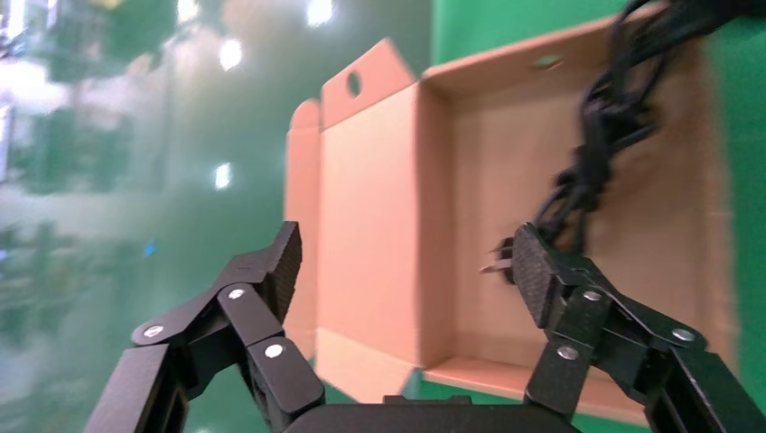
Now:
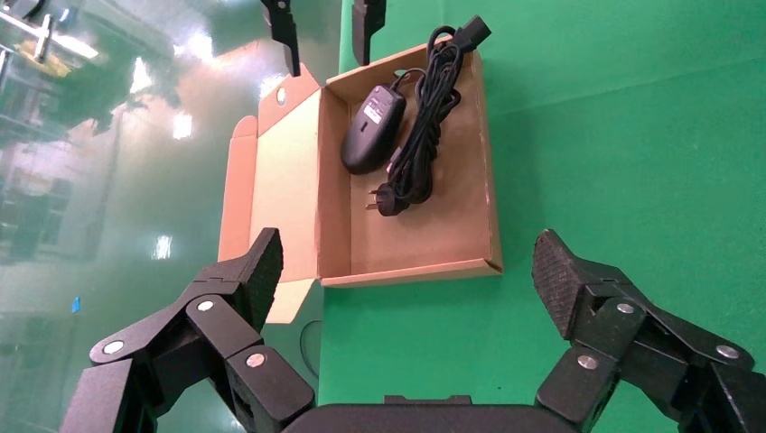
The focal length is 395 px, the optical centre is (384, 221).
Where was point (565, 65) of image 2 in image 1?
out of view
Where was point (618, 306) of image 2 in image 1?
on the gripper
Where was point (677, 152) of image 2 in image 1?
out of view
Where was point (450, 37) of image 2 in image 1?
[668, 7]
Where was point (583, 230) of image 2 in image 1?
out of view
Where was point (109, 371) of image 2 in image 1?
on the gripper
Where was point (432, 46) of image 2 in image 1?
[624, 24]
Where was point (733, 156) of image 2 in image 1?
out of view
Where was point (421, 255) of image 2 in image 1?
hidden
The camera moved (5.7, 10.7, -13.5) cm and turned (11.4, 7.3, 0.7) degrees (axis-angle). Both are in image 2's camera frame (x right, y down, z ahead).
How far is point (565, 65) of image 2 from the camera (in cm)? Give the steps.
Same point in image 1: out of view, so can't triangulate
Depth ~ 37.9 cm
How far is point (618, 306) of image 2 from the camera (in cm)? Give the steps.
Same point in image 1: it moves with the camera, so can't triangulate
Depth ~ 10.5 cm
